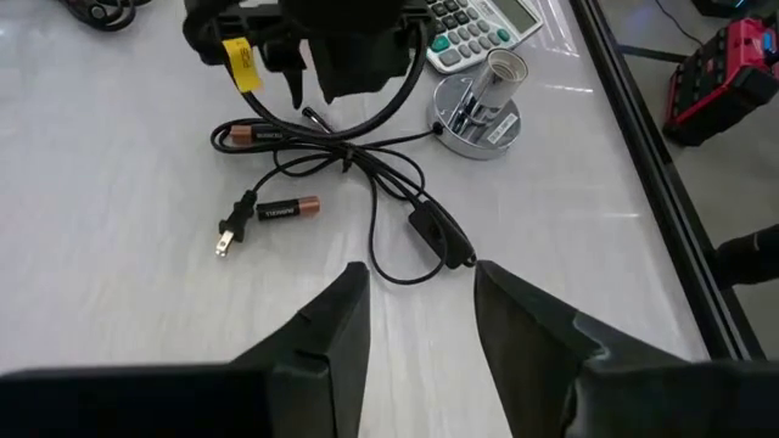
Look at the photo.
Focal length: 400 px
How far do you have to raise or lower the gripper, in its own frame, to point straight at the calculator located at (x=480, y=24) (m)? 0.104 meters up
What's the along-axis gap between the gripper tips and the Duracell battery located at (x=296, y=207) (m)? 0.211 meters
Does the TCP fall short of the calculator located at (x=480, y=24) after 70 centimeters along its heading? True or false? False
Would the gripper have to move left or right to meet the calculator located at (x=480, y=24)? Right
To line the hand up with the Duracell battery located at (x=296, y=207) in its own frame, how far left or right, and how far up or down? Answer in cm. 8.6 centimeters to the left, 5.0 centimeters down
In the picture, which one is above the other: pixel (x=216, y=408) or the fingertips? The fingertips
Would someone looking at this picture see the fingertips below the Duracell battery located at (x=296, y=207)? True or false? True
